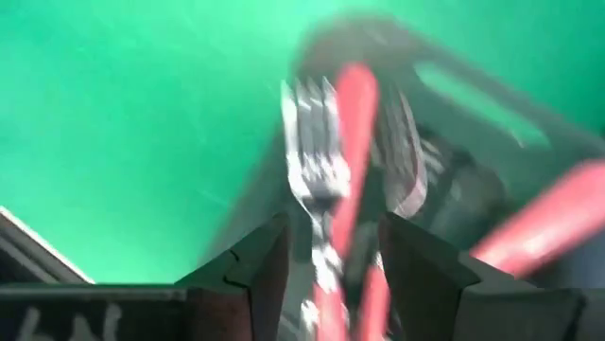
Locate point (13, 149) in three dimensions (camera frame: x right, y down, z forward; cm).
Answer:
(-21.3, -1.7, 22.0)

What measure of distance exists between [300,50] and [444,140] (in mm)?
104

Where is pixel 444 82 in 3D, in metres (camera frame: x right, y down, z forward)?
(0.081, -0.053, 0.182)

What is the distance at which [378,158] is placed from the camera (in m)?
0.192

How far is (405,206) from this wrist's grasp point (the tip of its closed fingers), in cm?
9.9

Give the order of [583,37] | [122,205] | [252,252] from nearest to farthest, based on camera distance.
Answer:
[252,252]
[583,37]
[122,205]

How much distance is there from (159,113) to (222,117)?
0.044 m

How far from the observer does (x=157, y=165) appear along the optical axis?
0.209 metres

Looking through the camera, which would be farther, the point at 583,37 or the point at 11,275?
the point at 11,275

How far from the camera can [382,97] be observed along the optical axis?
0.615ft

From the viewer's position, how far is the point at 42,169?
21.9 centimetres

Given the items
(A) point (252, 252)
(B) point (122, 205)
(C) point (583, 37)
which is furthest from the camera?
(B) point (122, 205)

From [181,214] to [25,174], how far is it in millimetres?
123

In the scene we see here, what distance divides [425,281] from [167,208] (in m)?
0.187

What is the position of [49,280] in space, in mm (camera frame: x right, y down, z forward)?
(-194, 81, 228)

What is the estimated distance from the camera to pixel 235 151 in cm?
20.2

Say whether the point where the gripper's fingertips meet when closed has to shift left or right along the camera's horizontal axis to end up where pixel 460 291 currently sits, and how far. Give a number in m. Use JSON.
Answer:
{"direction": "right", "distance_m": 0.019}

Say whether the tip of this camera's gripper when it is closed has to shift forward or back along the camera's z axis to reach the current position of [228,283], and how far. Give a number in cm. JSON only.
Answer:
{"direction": "back", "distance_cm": 5.0}

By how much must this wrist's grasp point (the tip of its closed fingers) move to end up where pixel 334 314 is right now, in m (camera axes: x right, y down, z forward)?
(0.005, 0.063, 0.068)

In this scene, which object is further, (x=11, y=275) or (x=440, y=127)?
(x=11, y=275)

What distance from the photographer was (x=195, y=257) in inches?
8.43

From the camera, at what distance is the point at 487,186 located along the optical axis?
18.6 cm

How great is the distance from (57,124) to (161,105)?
80mm

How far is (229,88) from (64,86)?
118 mm

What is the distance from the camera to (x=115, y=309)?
34 mm

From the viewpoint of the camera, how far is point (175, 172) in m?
0.208

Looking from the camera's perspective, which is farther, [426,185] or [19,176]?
[19,176]
